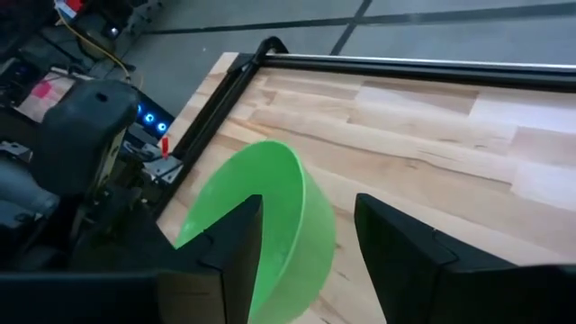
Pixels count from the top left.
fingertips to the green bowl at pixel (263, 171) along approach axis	100 millimetres
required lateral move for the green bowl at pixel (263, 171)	left
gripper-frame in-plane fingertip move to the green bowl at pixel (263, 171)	left by 28 millimetres; down by 26 millimetres
